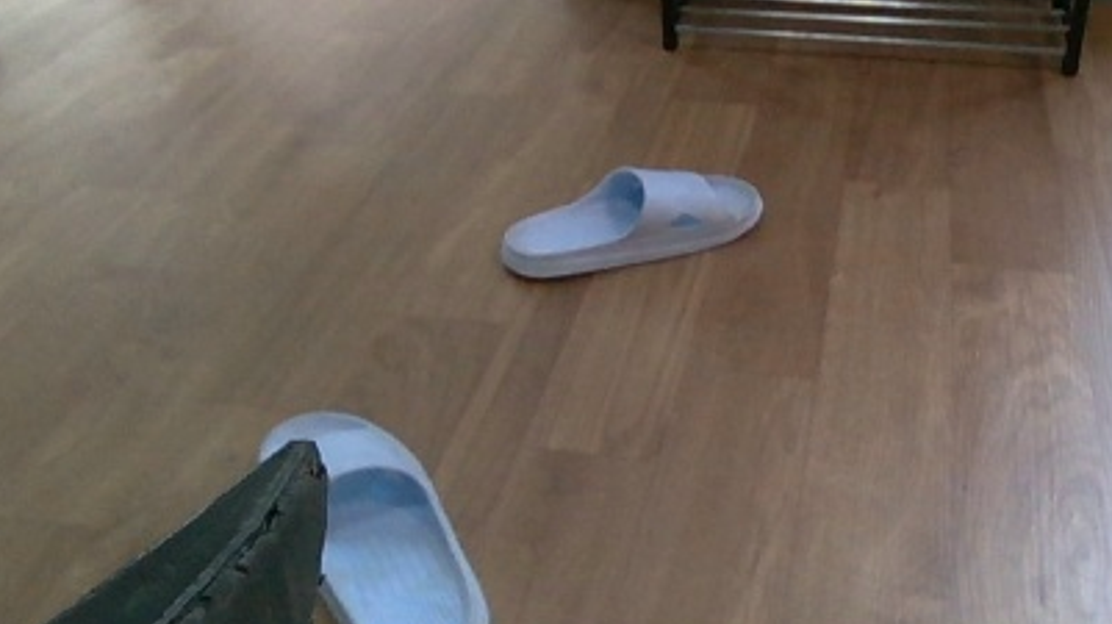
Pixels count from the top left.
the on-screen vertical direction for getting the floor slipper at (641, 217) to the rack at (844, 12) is up
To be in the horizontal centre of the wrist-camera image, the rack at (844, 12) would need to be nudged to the left.
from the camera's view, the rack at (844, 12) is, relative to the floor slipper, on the right.
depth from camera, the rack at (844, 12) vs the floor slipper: farther
